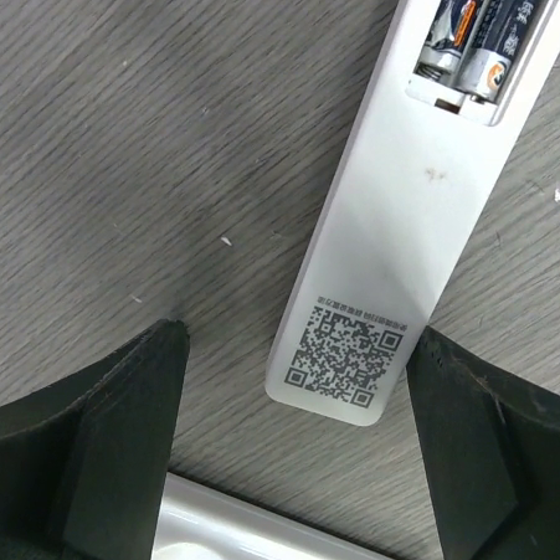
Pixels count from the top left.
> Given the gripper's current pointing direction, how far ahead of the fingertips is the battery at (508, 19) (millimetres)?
~27 mm.
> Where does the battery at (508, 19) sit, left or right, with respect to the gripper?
Right.
